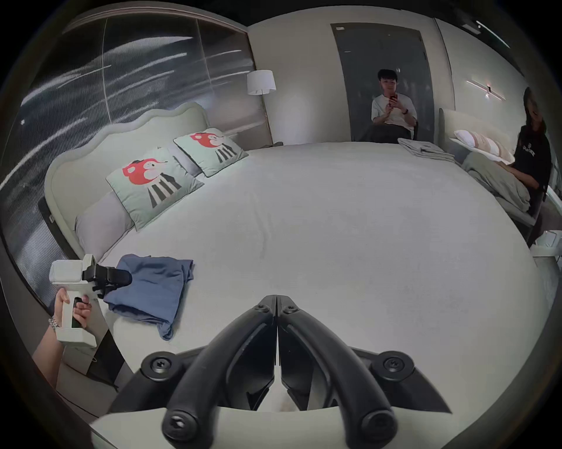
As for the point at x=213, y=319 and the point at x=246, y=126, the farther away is the point at x=246, y=126.
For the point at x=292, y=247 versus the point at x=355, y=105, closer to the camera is the point at x=292, y=247.
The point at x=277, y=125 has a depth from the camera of 2.54 m.
